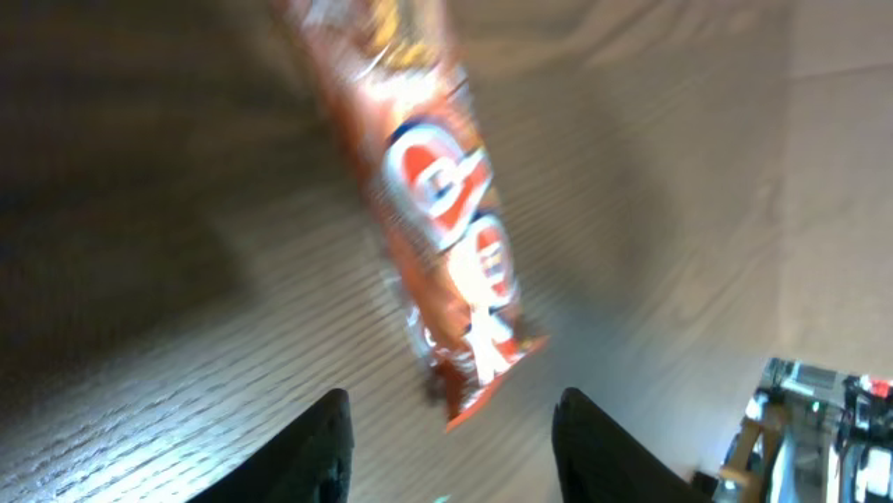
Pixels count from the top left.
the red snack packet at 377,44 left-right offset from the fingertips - Left by 0.017 meters
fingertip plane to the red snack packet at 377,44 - 0.052 meters
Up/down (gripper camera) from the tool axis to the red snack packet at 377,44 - Up
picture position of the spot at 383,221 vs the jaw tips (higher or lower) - Higher
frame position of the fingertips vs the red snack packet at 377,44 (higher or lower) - Lower
